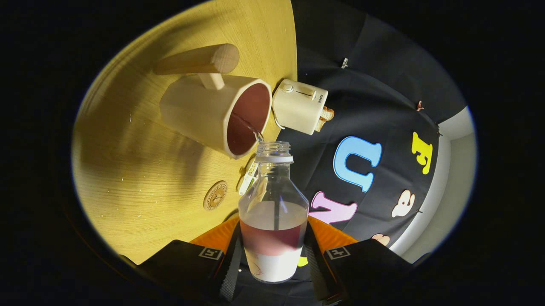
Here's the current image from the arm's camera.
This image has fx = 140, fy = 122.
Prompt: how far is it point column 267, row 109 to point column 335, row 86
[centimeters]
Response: around 93.6 centimetres

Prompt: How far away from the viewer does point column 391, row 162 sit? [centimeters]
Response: around 70.5 centimetres

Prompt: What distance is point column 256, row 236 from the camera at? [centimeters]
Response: around 9.3 centimetres

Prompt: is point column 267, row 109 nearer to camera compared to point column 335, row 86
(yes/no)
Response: yes

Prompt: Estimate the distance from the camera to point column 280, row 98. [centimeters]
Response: around 39.8 centimetres

